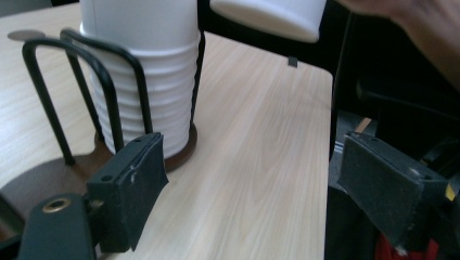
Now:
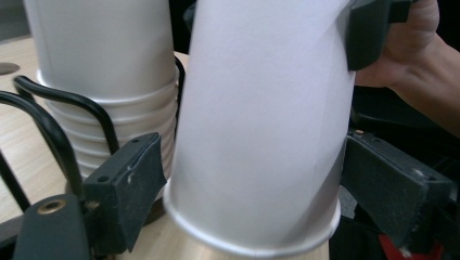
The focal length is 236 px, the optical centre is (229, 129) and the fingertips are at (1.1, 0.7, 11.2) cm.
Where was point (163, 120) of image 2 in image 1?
[185, 76]
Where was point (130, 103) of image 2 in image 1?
[161, 57]
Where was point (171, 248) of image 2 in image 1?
[187, 194]
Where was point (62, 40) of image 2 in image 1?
out of view
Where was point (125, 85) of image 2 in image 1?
[157, 39]
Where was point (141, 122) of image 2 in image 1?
[168, 77]
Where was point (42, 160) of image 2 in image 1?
[79, 112]
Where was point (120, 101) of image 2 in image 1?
[153, 54]
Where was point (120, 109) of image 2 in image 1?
[152, 62]
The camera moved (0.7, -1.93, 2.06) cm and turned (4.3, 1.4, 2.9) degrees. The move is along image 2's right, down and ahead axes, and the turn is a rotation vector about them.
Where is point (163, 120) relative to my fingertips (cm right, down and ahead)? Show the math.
Same point in image 1: (185, 76)
Lens distortion: small
Without the rotation = (185, 76) rotated by (-4.3, -1.4, -2.9) degrees = (177, 97)
Parallax in y = 97 - 120 = -23 px
Pixels from centre = 97 - 129 = -32 px
Depth = (focal length * move down - pixels from centre * move ahead) / parallax = (236 * (-1.93) - (-32) * 2.06) / (-23) = (-455.48 - (-65.92)) / (-23) = -389.56 / (-23) = 16.9 cm
Right of the camera = (x - centre x) * depth / focal length = (163 - 229) * 16.9 / 236 = -4.7 cm
Down from the camera = (y - centre y) * depth / focal length = (120 - 129) * 16.9 / 236 = -0.6 cm
From the fingertips = (right, down, depth) - fingertips = (-4.7, -0.6, 16.9) - (1.1, 0.7, 11.2) = (-5.8, -1.3, 5.7) cm
If I closed now, would that point be between the fingertips? no
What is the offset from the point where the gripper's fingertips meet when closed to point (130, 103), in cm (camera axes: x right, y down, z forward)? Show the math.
Same point in image 1: (161, 57)
Lens distortion: small
Without the rotation = (161, 57) rotated by (-4.3, -1.4, -2.9) degrees = (153, 79)
Parallax in y = 79 - 103 = -24 px
Pixels from centre = 79 - 129 = -50 px
Depth = (focal length * move down - pixels from centre * move ahead) / parallax = (236 * (-1.93) - (-50) * 2.06) / (-24) = (-455.48 - (-103)) / (-24) = -352.48 / (-24) = 14.7 cm
Right of the camera = (x - centre x) * depth / focal length = (130 - 229) * 14.7 / 236 = -6.2 cm
Down from the camera = (y - centre y) * depth / focal length = (103 - 129) * 14.7 / 236 = -1.6 cm
From the fingertips = (right, down, depth) - fingertips = (-6.2, -1.6, 14.7) - (1.1, 0.7, 11.2) = (-7.3, -2.3, 3.5) cm
If I closed now, would that point be between the fingertips? no
